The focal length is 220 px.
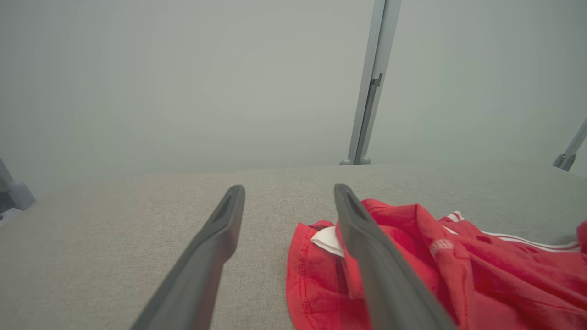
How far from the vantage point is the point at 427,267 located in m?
0.141

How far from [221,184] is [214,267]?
30.7cm

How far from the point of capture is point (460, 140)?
0.811 m

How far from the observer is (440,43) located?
0.628 m

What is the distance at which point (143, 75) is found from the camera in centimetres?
53.1

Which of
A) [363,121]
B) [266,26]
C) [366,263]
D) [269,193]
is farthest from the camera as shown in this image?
[363,121]

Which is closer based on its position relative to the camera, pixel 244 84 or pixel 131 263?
pixel 131 263

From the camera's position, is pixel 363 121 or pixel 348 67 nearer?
pixel 348 67

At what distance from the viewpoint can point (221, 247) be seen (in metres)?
0.076

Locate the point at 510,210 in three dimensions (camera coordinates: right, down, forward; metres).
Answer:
(0.313, 0.051, 0.312)

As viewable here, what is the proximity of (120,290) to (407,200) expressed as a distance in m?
0.354

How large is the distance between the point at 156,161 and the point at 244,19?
444 mm

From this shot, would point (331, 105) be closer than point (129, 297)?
No

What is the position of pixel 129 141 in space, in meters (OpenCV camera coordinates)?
(-0.443, -0.091, 0.597)

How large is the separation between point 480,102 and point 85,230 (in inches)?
41.69

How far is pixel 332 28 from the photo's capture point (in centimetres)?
56.2

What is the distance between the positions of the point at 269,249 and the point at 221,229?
0.172 meters

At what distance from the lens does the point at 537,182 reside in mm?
401

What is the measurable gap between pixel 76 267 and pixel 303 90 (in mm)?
579

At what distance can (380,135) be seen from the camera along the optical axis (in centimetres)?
75.4

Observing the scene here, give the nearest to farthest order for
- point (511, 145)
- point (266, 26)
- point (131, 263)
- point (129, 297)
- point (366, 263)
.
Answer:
point (366, 263)
point (129, 297)
point (131, 263)
point (266, 26)
point (511, 145)

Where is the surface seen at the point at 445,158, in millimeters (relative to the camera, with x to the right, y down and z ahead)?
(567, -62, 825)

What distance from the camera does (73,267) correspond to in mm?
217
